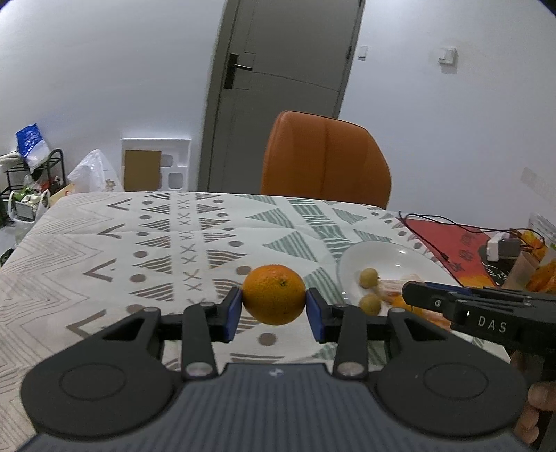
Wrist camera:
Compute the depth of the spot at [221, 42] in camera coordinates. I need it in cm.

Depth: 121.6 cm.

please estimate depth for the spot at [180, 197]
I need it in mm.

The depth is 442 mm.

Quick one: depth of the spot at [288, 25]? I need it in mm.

1241 mm from the camera.

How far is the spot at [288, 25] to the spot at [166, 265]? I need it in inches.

Approximately 65.1 in.

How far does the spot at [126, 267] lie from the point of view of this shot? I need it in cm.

Approximately 26.8 cm.

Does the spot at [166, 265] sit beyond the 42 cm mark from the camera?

no

